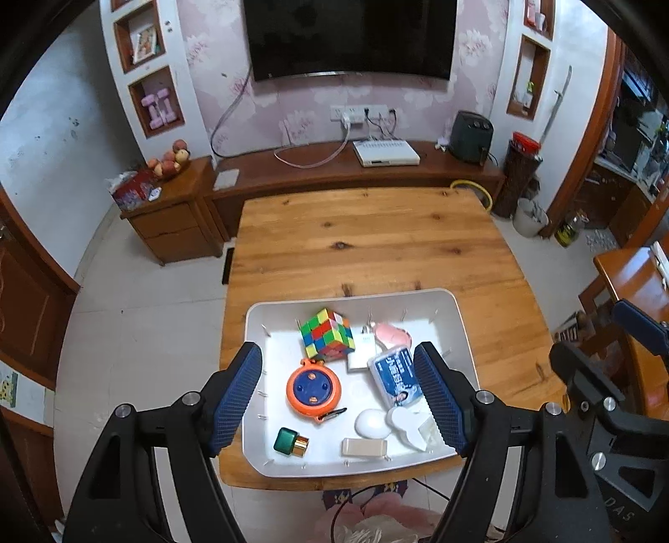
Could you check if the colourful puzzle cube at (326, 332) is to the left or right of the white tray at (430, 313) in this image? left
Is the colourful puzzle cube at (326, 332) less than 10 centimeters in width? yep
